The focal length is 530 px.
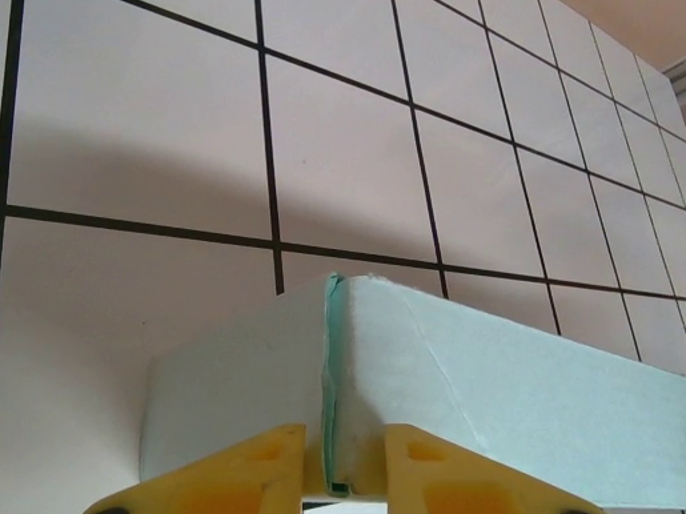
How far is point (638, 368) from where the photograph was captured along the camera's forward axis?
0.161 metres

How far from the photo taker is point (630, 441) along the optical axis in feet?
0.472

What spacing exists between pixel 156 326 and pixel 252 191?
7.2 cm

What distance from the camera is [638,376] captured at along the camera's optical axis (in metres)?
0.159

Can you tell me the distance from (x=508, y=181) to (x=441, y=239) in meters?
0.092

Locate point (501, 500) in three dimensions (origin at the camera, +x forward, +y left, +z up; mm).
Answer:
(70, -21, -32)

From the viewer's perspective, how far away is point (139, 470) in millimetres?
160

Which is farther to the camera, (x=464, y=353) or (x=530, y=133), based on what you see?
(x=530, y=133)

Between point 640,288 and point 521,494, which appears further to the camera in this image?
point 640,288

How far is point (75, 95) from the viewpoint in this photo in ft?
0.612

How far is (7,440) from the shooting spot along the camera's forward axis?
143 millimetres

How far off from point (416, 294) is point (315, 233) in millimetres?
129

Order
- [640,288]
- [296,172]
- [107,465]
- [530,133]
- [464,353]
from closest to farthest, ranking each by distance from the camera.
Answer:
[464,353]
[107,465]
[296,172]
[530,133]
[640,288]

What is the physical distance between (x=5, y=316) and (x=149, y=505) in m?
0.116

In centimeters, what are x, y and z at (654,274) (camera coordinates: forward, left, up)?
(44.7, -26.3, -1.5)

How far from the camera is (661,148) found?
0.564 metres

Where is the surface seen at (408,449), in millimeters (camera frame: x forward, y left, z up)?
(82, -10, -30)

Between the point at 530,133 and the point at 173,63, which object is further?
the point at 530,133

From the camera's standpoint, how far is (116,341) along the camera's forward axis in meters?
0.169

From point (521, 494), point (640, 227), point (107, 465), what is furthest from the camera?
point (640, 227)

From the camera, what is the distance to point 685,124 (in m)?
0.700

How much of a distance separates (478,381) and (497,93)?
31.3 cm

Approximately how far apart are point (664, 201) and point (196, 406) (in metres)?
0.524
